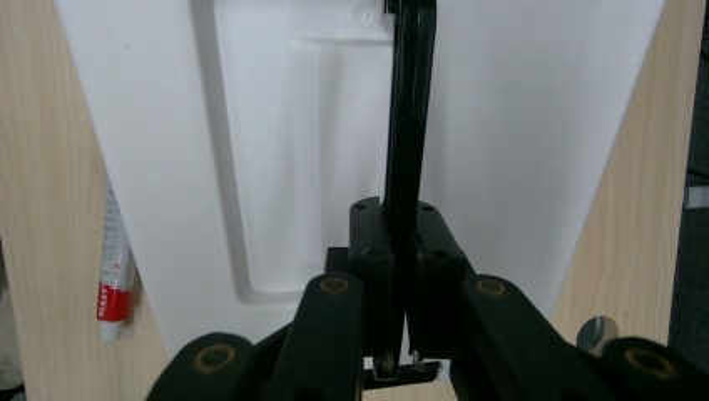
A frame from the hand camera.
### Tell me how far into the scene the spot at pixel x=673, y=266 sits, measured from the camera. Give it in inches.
15 in

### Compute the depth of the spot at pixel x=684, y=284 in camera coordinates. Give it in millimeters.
1189 mm

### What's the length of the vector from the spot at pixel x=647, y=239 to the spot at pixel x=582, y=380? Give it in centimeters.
41 cm

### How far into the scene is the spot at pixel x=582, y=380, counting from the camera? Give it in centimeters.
5 cm

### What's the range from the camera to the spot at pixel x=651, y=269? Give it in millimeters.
370 mm

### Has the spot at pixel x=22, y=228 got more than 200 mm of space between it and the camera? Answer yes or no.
yes

